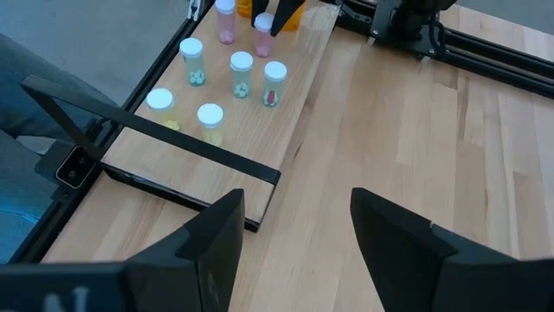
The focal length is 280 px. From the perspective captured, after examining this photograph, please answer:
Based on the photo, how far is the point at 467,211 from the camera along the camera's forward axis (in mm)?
404

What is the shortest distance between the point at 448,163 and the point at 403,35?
0.252m

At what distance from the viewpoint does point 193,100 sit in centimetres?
37.6

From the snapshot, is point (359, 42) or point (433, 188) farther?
point (359, 42)

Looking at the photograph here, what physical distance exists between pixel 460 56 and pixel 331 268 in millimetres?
465

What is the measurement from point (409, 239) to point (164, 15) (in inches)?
74.99

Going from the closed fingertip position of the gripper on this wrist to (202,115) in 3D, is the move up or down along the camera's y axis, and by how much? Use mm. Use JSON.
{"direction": "up", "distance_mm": 59}

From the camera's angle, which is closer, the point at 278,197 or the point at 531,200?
the point at 278,197

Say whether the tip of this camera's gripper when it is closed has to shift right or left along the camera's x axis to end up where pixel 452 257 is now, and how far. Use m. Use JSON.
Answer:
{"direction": "right", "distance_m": 0.027}

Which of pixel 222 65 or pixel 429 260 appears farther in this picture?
pixel 222 65

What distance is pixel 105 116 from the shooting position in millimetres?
200

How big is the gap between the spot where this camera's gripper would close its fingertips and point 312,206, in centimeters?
27.9

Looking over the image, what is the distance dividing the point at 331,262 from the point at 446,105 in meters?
0.347

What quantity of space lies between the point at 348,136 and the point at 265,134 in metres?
0.144

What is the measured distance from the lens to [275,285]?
1.091 feet

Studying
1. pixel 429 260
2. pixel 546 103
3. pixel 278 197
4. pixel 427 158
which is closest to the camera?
pixel 429 260

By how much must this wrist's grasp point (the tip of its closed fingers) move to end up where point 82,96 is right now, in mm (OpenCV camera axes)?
(-154, -61, 96)

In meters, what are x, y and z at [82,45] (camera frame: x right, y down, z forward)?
(-1.033, -0.580, 1.476)

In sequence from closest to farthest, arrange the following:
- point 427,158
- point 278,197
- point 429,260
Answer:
point 429,260 → point 278,197 → point 427,158

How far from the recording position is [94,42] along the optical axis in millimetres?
1493

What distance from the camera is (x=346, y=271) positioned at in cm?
34.9

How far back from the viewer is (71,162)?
317 millimetres

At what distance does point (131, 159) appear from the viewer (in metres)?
0.329

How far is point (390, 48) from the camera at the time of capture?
0.536 metres

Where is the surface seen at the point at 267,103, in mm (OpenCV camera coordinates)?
(-12, -69, 382)

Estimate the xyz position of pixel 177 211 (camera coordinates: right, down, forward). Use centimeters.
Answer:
(-12.6, 7.2, 35.7)

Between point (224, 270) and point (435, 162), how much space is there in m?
0.445
